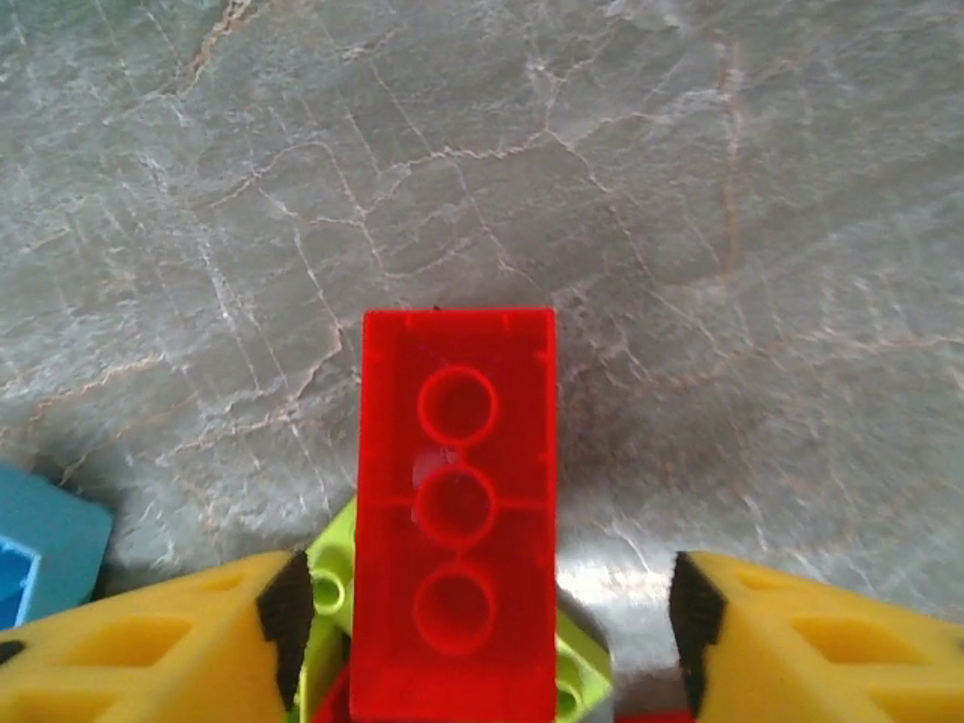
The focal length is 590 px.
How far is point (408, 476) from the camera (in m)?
0.098
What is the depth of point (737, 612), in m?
0.071
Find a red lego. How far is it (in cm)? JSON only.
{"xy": [454, 643], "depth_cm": 9.3}
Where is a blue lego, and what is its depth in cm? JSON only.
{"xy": [54, 533], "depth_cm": 11.9}
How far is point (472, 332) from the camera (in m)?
0.097
